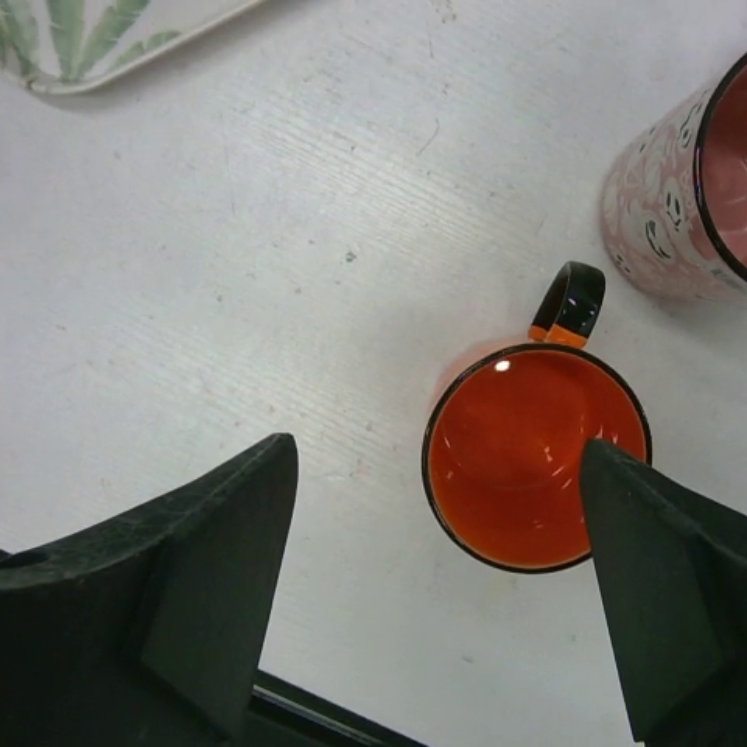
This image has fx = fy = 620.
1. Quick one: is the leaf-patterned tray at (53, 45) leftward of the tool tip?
Yes
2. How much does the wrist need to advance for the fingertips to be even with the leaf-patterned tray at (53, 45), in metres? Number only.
0.220
